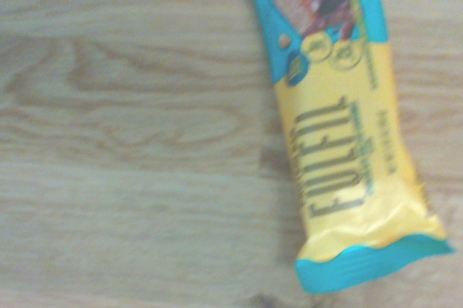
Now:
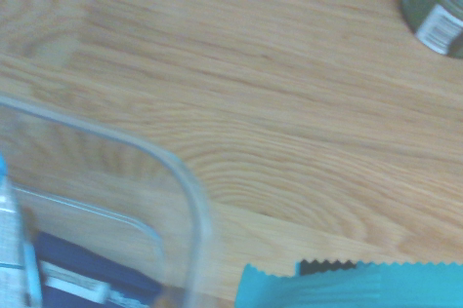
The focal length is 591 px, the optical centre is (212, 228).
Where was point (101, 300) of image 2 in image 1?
out of view
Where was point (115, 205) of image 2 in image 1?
out of view
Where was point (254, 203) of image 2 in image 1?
out of view
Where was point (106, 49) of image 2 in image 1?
out of view
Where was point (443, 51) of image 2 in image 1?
out of view
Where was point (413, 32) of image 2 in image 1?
out of view
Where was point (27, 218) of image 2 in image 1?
out of view
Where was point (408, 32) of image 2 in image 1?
out of view
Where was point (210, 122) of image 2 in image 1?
out of view
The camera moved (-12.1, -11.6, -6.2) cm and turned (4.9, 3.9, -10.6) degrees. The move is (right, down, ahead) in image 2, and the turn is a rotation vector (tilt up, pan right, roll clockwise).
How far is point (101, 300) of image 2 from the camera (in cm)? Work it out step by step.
In image 1: out of view, so can't triangulate
Estimated depth ~ 28.4 cm
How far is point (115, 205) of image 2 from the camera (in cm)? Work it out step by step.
In image 1: out of view, so can't triangulate
Estimated depth ~ 31.1 cm
